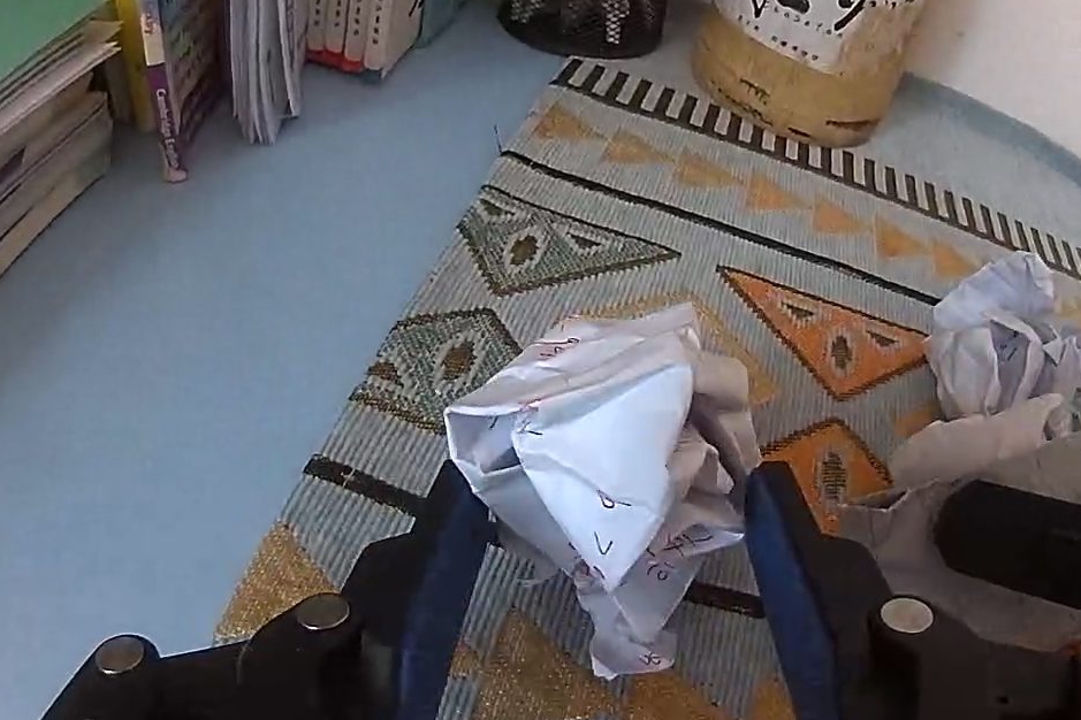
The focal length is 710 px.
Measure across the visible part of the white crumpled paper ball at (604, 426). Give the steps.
Actual size ≈ 4.7 cm
Endpoints: (542, 335), (699, 563)
Size in pixels = √((699 - 542)² + (563 - 335)²) = 277 px
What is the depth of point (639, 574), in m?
0.107
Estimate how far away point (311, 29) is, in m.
0.237
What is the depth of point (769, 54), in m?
0.274
